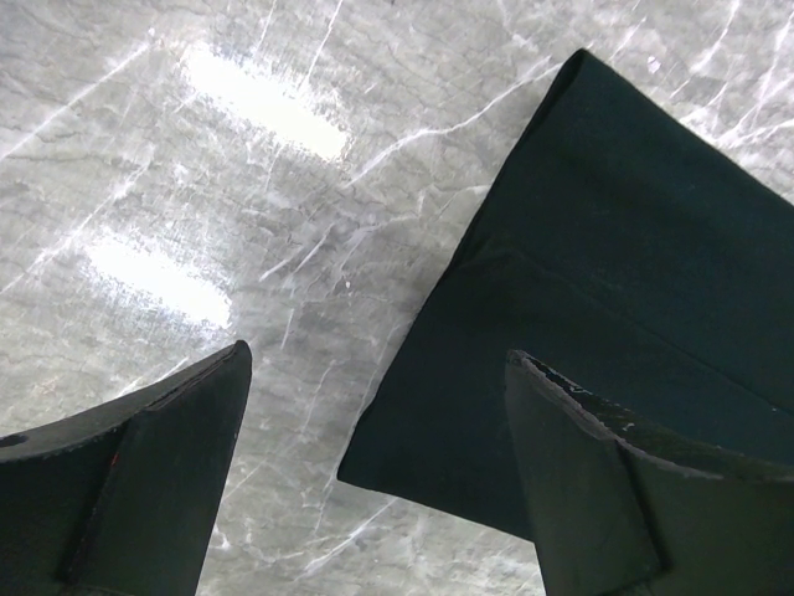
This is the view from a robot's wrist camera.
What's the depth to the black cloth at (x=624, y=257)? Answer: Roughly 0.246 metres.
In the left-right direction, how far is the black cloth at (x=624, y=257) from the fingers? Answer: 0.121 metres to the right.
